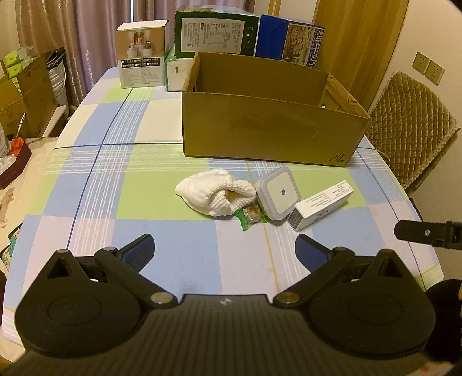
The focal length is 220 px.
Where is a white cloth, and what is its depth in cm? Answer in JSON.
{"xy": [209, 191], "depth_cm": 27.2}
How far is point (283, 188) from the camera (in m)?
0.30
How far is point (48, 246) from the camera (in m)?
0.23
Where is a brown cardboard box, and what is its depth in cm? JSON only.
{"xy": [247, 107], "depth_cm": 30.3}
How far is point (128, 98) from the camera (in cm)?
49.1
